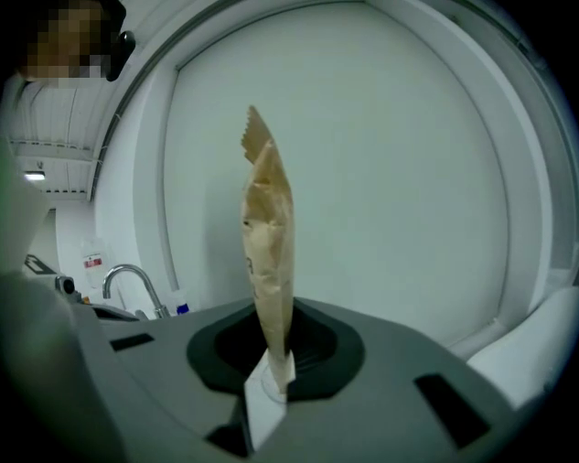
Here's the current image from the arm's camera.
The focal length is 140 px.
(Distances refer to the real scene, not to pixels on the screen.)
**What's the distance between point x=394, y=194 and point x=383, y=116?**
approx 22.3 cm

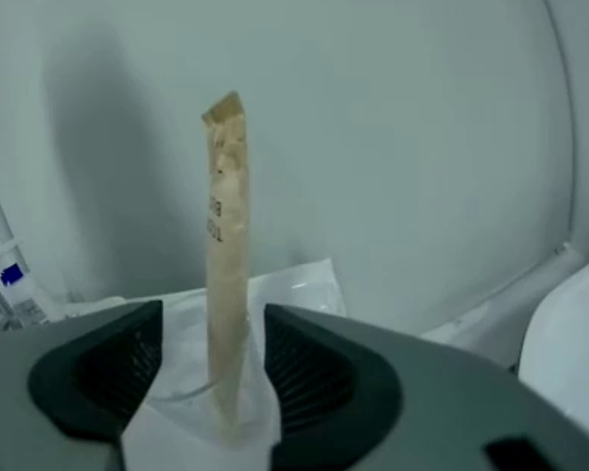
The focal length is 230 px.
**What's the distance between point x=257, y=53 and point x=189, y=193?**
approx 23.5 cm

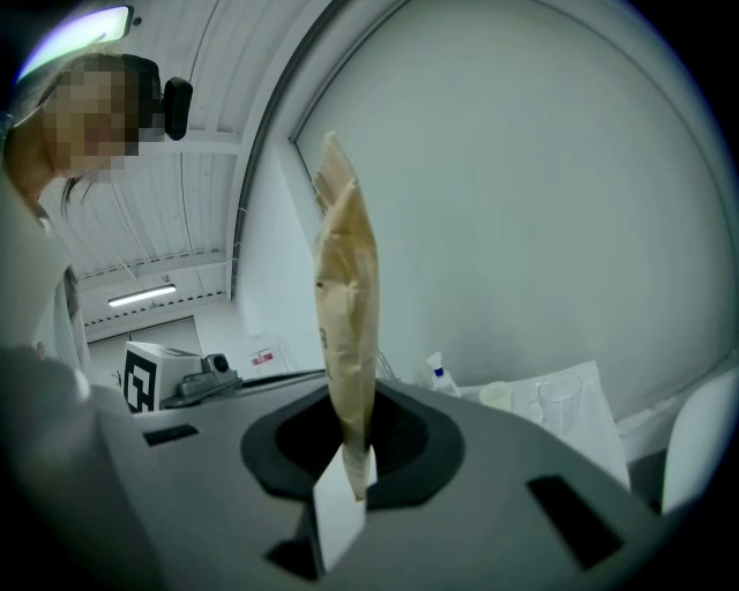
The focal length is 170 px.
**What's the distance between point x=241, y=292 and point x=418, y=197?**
approx 316.5 cm

